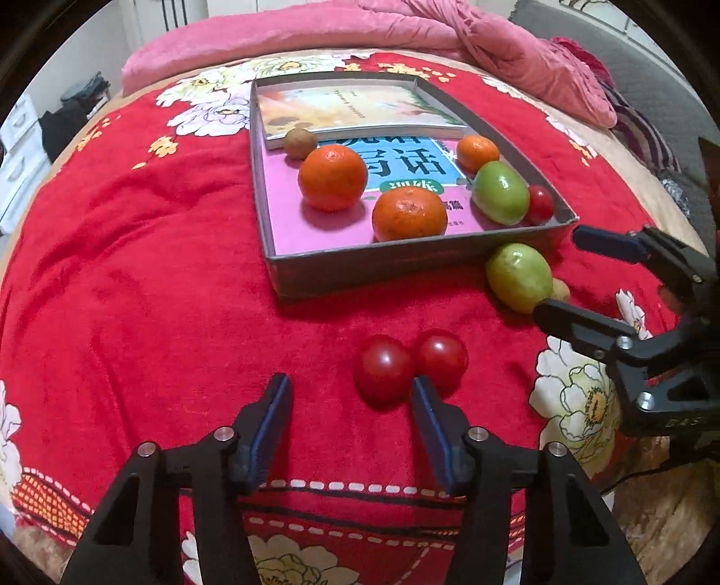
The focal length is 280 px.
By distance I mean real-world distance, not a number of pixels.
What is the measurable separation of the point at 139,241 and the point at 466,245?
22.3cm

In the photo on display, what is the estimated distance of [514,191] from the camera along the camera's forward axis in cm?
15.2

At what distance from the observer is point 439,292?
0.500 feet

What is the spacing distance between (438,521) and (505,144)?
0.985ft

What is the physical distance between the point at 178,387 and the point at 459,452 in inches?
4.96

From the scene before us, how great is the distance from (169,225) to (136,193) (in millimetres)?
63

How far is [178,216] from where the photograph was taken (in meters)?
0.17

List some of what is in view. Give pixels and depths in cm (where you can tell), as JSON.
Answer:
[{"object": "grey cardboard tray", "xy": [396, 266], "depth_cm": 13.9}, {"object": "small brown fruit", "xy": [300, 143], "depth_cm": 17.7}, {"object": "green fruit", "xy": [519, 277], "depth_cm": 13.5}, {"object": "cherry tomato", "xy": [540, 205], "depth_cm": 16.3}, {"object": "pink duvet", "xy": [314, 32]}]

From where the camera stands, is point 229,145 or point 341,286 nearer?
point 341,286

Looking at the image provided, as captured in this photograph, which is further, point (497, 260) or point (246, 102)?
point (246, 102)

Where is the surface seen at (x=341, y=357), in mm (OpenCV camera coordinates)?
(-6, 24, 131)

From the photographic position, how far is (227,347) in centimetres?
12.5

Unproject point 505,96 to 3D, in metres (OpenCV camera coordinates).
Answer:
(0.260, -0.366, 0.320)

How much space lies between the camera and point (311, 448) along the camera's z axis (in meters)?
0.11

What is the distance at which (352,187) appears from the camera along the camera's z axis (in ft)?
0.48

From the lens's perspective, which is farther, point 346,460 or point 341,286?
point 341,286

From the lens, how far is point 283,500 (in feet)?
0.33

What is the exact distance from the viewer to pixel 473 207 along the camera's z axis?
184mm
